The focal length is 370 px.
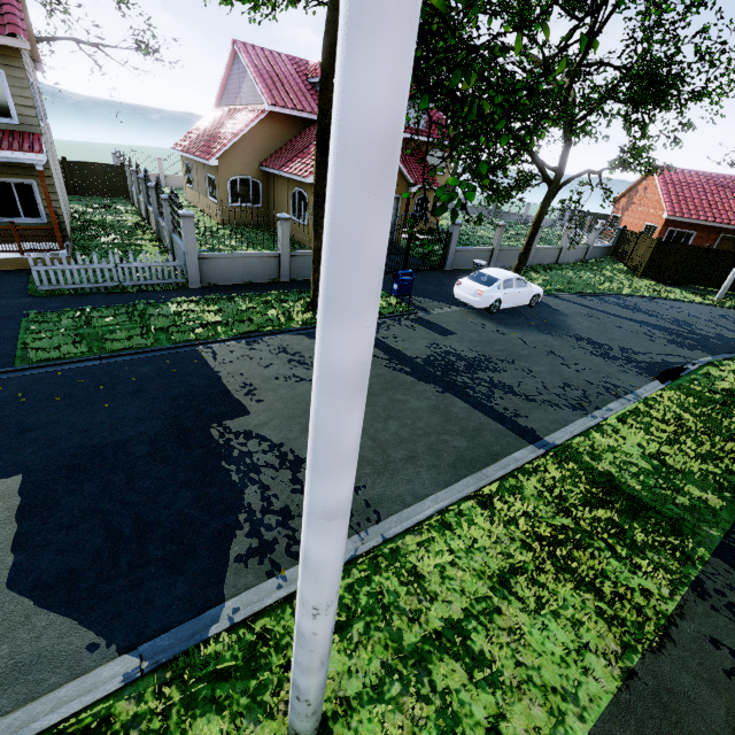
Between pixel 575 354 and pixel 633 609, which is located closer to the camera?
pixel 633 609

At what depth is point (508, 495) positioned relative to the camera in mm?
6473

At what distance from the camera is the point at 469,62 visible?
220 inches

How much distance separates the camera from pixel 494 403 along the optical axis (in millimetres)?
9031

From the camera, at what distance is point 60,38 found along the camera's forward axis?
21.1m

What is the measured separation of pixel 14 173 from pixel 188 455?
523 inches

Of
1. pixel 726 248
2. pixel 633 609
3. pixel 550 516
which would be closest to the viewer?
pixel 633 609

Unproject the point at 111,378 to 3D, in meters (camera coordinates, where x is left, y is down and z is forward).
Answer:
(5.54, 0.24, 7.96)

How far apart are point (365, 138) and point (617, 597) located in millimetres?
6292

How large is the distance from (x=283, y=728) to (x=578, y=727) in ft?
9.69

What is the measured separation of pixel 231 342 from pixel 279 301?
119 inches

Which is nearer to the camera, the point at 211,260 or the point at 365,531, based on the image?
the point at 365,531

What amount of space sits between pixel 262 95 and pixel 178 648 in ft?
80.5

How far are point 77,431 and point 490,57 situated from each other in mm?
9059

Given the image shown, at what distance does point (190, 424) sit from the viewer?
7.01 meters

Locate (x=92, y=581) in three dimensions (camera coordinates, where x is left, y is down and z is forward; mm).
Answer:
(3315, 2582, 4430)

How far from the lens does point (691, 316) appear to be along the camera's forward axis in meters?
18.4

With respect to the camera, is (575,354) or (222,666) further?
(575,354)

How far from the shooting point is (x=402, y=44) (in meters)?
0.99

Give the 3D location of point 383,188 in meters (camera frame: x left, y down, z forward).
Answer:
(-0.05, -0.56, 1.16)

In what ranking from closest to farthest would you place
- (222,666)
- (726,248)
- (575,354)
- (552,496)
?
(222,666)
(552,496)
(575,354)
(726,248)

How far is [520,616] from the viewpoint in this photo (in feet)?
15.2

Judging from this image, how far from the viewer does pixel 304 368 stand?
9352 mm
